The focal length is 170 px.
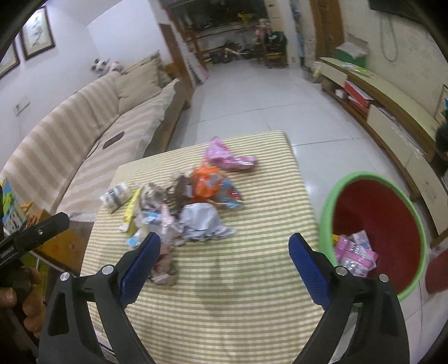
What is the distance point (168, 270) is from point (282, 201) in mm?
228

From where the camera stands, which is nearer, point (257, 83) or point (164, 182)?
point (164, 182)

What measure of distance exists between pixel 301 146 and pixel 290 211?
868 millimetres

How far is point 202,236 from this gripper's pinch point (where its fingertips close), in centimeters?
14.0

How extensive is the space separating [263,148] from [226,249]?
25.1 centimetres

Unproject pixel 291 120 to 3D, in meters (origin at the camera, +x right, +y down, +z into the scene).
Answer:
(0.525, -0.530, 1.201)

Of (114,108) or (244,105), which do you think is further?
(244,105)

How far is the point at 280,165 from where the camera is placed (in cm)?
35.4

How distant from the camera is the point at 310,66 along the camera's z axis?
1617mm

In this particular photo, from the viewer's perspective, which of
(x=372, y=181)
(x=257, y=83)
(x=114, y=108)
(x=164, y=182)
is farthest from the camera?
(x=257, y=83)

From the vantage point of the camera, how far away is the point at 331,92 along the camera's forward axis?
1266mm

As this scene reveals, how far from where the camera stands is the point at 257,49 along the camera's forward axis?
2.542 metres

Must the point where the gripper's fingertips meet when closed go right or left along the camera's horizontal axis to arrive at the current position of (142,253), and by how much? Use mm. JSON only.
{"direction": "left", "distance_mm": 47}

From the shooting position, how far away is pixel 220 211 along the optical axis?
1.041 feet

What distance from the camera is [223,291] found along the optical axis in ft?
0.740

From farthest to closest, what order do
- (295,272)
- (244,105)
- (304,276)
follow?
(244,105) > (295,272) > (304,276)

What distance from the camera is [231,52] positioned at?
10.396ft

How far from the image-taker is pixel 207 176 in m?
0.286

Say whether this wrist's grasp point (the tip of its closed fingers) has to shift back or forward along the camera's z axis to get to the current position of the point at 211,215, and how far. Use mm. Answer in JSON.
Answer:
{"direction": "forward", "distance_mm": 128}

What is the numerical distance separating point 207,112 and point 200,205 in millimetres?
1563

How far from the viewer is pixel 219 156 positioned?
0.358 m

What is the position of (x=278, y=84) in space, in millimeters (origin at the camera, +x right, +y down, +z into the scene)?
(664, -1282, 1760)

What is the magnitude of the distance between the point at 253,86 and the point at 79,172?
200.6cm

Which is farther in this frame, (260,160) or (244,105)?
(244,105)

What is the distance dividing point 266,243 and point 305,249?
181 millimetres

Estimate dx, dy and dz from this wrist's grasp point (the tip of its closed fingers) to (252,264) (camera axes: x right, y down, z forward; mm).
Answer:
(41, 79, 114)

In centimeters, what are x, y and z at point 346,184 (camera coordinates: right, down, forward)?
(20.5, -0.9, 23.7)
